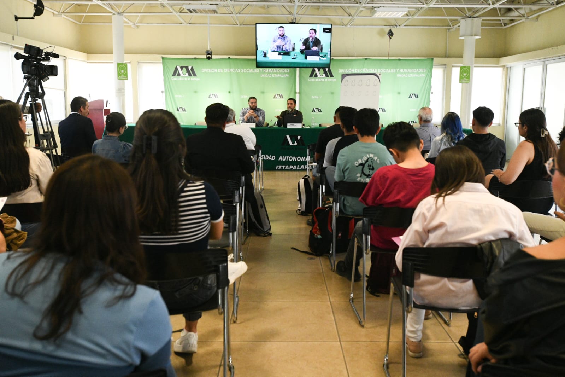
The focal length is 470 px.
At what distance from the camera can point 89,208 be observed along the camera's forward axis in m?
0.93

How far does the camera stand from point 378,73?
39.6 ft

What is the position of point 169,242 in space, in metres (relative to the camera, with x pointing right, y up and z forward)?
(-0.44, -0.21, 1.85)

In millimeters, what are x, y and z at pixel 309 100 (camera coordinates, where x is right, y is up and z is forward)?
(686, 2244, 12109)

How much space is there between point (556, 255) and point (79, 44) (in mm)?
13380

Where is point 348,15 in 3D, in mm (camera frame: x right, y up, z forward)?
(1651, 4330, 11836)

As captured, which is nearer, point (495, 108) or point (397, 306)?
point (397, 306)

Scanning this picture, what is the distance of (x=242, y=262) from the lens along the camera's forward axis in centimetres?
212

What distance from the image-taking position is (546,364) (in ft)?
3.38

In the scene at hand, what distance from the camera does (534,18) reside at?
11133 mm

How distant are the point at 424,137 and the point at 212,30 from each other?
8654 millimetres

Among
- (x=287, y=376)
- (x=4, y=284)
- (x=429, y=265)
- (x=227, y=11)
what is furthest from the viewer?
(x=227, y=11)

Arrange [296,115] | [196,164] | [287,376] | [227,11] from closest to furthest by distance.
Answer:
[287,376] < [196,164] < [296,115] < [227,11]

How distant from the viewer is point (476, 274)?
1793mm

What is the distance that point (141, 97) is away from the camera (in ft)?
42.1

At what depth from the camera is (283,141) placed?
866 cm

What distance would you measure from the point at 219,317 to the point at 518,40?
39.6 feet

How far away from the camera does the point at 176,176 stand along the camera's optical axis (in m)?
1.79

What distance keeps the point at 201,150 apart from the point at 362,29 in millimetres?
10006

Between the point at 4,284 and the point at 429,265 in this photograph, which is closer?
the point at 4,284

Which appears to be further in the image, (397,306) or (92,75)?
(92,75)

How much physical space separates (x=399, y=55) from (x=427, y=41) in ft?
2.73

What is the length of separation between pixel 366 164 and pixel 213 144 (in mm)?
1191
